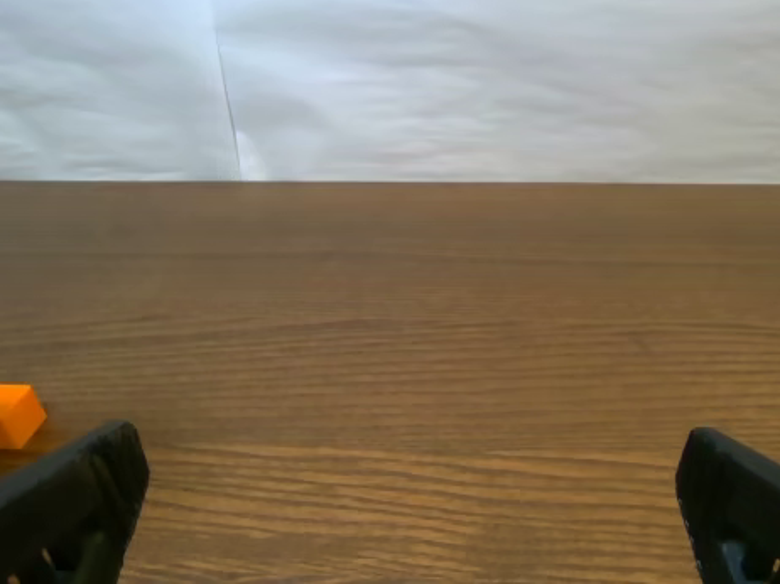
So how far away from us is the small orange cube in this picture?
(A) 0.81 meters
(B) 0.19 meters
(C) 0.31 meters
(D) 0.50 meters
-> (C) 0.31 meters
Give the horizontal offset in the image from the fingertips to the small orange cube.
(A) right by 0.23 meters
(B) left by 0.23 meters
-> (B) left by 0.23 meters
